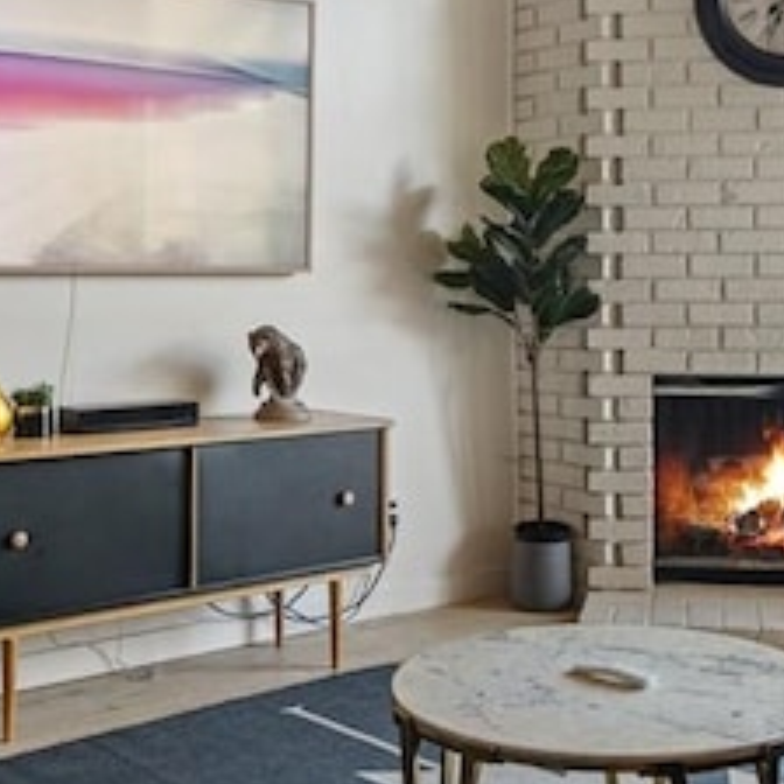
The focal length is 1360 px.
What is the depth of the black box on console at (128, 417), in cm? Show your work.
Edges: (57, 422), (200, 413)
Physical span ≈ 37.5 cm
Span in pixels = sqrt((200 - 57)^2 + (422 - 413)^2) = 143 px
Distance from the camera = focal length * physical span / span in pixels = 1360 * 37.5 / 143 = 356.6 cm
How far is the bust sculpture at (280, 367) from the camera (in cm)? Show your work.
Edges: (271, 325), (281, 422)
Physical span ≈ 28.3 cm
Span in pixels = sqrt((281 - 271)^2 + (422 - 325)^2) = 98 px
Distance from the camera = focal length * physical span / span in pixels = 1360 * 28.3 / 98 = 392.7 cm
